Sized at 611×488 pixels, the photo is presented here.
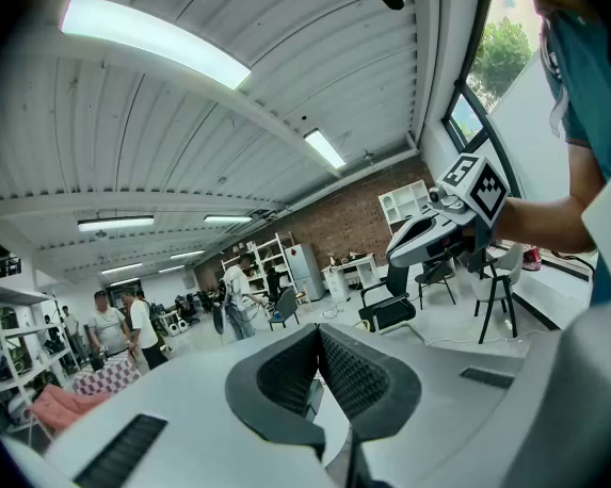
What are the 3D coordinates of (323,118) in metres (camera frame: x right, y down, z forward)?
(0.254, -1.953, 2.123)

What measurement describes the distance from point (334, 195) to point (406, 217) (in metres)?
2.086

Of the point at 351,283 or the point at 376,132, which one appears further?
the point at 351,283

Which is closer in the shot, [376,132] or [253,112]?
[253,112]

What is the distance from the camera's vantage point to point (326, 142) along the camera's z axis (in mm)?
2137

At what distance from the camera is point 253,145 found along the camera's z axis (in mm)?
2260

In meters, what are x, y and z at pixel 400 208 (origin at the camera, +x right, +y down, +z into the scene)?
(2.335, -0.896, 3.544)

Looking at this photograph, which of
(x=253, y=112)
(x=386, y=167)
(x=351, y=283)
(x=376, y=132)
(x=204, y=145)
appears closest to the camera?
(x=253, y=112)

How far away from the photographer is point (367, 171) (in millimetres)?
3769

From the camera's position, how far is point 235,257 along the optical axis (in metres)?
5.802

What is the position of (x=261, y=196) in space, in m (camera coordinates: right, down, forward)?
(-1.197, -1.292, 4.244)

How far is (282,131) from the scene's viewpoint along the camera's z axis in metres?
1.940

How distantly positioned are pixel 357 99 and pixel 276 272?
4.424 meters

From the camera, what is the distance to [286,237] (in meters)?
5.232

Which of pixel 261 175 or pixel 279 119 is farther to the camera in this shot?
pixel 261 175

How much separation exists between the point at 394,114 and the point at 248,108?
2573mm

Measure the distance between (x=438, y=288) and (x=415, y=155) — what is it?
128.65 inches

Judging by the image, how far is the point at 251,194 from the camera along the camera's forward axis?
3880mm

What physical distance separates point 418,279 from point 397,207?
6.657 feet

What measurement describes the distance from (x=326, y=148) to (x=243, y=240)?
187.65 inches

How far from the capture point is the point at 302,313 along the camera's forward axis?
383.7cm

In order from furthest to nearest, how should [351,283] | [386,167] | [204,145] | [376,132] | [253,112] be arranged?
[351,283] > [386,167] > [376,132] > [204,145] > [253,112]

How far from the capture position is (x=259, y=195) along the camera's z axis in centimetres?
412.4
